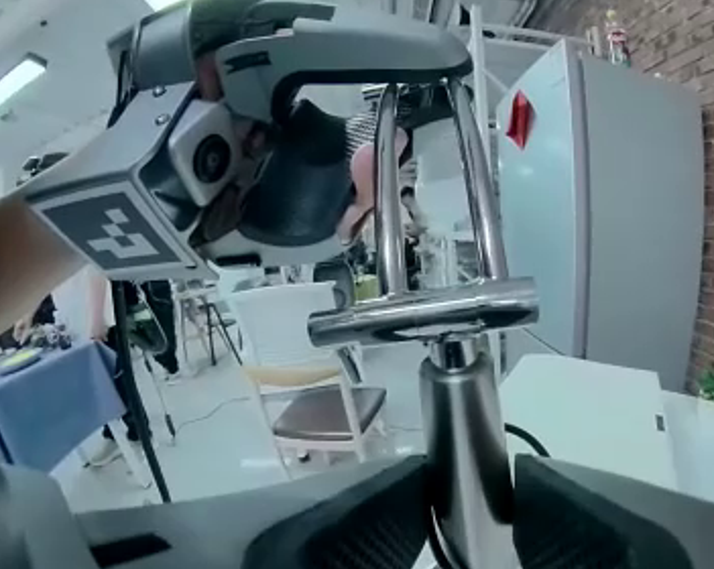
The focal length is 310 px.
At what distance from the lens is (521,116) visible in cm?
79.4

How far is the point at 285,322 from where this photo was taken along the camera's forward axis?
1433mm

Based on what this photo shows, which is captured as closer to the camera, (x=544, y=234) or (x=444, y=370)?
(x=444, y=370)

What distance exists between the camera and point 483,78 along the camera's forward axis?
3.486 feet

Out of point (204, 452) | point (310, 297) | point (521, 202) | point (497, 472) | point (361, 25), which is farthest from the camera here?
point (204, 452)

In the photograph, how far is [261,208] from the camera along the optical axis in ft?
0.473

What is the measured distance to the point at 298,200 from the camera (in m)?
0.145

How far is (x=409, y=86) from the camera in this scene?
13.7 cm

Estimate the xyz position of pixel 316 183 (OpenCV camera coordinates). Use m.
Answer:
(-0.020, -0.046, 0.145)

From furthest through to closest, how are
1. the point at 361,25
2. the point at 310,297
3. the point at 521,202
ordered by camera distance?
the point at 310,297
the point at 521,202
the point at 361,25

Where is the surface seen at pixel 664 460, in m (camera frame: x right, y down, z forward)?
(0.308, 0.193, 0.185)

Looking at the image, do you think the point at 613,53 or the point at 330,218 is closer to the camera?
the point at 330,218

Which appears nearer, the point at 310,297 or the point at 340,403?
the point at 340,403

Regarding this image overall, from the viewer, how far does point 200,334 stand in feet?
11.585

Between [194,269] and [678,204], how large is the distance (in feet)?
3.633

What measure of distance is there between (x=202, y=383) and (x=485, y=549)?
3.354m

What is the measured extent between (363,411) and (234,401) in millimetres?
1708

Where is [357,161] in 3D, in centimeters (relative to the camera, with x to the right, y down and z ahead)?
(-0.2, -5.7, 14.2)

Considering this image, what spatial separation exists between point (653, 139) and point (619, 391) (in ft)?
2.509

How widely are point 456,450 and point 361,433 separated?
1.042 m

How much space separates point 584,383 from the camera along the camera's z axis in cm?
36.7

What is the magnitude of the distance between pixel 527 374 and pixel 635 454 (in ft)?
0.752

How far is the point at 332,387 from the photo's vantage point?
54.38 inches
